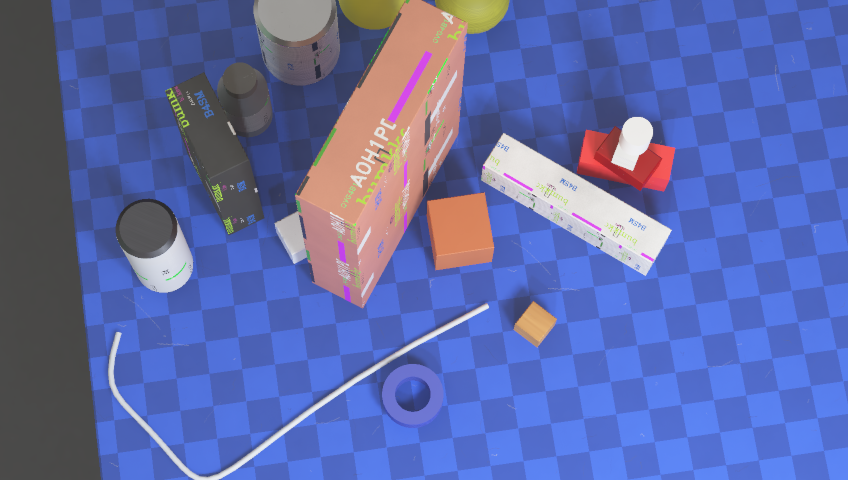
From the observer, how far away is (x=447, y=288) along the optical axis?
5.782 feet

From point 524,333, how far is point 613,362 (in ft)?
0.28

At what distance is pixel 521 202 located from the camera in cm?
178.0

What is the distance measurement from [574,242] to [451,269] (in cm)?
11.7

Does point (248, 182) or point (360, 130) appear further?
point (248, 182)

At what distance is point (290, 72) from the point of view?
177.4 centimetres

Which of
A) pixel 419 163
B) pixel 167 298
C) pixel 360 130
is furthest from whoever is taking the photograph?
pixel 167 298

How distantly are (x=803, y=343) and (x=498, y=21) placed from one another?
410 mm

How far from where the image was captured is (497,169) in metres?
1.74

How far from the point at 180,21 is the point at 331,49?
6.46 inches

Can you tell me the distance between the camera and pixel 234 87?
1.71 m

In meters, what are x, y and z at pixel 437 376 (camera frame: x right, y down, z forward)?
(0.012, 0.122, 1.722)

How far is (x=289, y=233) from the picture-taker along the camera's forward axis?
68.46 inches

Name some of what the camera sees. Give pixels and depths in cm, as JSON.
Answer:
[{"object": "box", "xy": [383, 151], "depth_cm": 149.6}]

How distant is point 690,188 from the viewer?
178.9 centimetres

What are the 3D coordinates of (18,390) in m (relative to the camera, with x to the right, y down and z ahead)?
(-0.498, 0.185, 2.356)

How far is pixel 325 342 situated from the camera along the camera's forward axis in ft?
5.74
